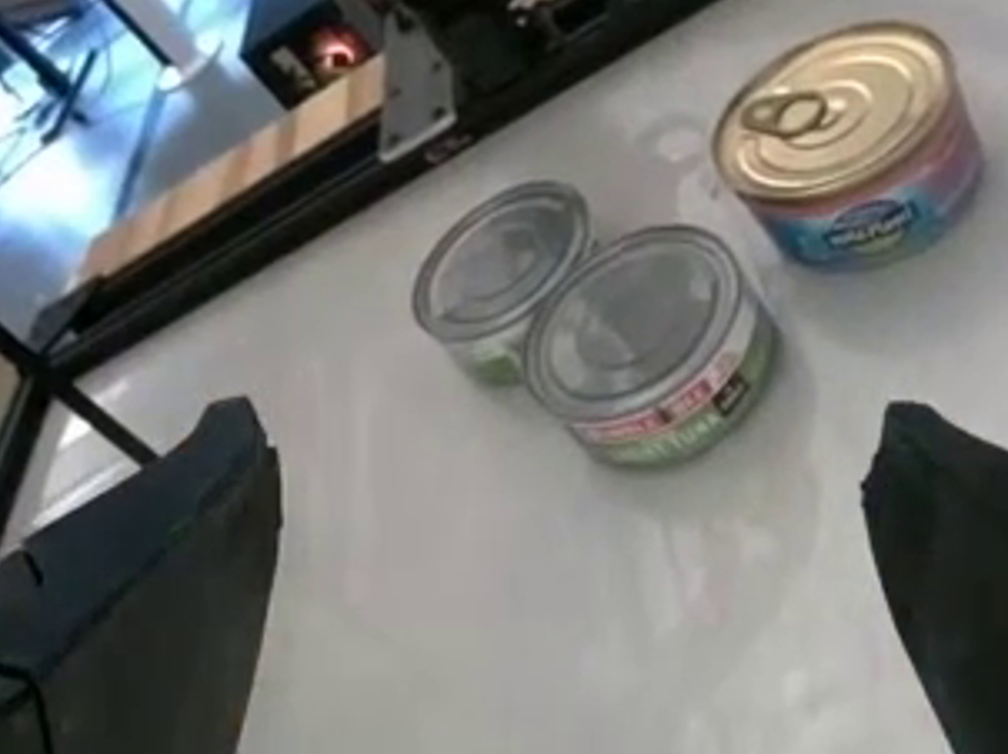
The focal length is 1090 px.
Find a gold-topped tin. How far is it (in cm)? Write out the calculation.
Location: (842, 105)
Edges: (718, 167), (949, 62)
Span in pixels = √((949 − 718)² + (167 − 62)²) = 254 px
True span ≈ 8.3 cm
Depth = focal length × true span ÷ span in pixels = 1090 × 8.3 ÷ 254 = 35.6 cm
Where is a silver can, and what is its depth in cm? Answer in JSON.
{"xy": [509, 251], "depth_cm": 44.5}
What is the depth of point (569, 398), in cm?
36.8
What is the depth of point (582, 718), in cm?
32.0
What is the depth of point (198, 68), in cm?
378.9
